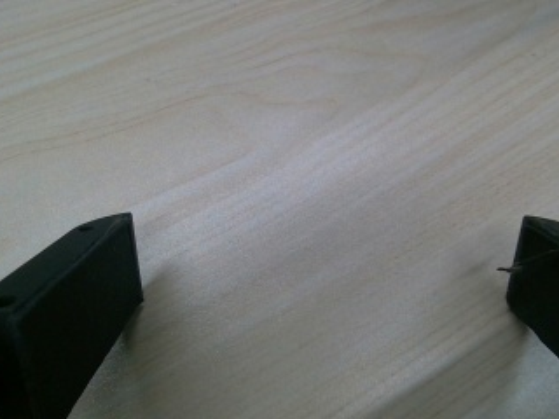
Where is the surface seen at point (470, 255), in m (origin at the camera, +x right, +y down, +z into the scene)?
(0.054, 0.013, 0.105)

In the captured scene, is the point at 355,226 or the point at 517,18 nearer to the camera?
the point at 355,226

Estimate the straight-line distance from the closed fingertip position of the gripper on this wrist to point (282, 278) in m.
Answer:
0.02

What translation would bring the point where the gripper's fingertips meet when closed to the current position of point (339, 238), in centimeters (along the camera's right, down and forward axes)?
(0.4, 0.1, -0.5)

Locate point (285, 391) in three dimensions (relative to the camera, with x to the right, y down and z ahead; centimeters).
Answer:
(0.2, 4.4, 9.2)

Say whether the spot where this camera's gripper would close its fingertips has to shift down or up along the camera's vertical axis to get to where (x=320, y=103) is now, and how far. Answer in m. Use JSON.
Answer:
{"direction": "up", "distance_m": 0.043}

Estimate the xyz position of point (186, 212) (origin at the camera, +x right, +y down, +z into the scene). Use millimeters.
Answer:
(-27, 1, 113)

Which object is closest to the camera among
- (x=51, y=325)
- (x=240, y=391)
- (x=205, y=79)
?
(x=51, y=325)

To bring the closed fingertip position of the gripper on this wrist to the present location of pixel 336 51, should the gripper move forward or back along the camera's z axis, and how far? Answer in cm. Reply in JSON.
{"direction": "forward", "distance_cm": 2.5}

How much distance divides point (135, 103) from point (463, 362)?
4.96 inches

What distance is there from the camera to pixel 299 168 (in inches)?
4.64

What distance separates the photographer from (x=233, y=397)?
3.61 inches

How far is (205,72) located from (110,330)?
93mm

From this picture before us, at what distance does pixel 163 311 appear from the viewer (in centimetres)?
10.1

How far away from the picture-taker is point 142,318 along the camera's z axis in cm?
10.0

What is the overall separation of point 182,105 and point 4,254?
0.225 feet

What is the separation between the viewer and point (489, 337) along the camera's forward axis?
0.10 metres

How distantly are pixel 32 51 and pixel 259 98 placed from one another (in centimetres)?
8.7

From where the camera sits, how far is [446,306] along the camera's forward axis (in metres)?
0.10

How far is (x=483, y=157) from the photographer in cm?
11.8

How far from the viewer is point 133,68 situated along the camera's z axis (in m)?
0.14

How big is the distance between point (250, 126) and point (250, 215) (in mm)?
32

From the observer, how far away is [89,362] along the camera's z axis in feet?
0.23

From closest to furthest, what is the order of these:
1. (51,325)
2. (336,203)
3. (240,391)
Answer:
(51,325)
(240,391)
(336,203)

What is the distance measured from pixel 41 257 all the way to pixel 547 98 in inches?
6.07

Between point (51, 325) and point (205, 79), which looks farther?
point (205, 79)
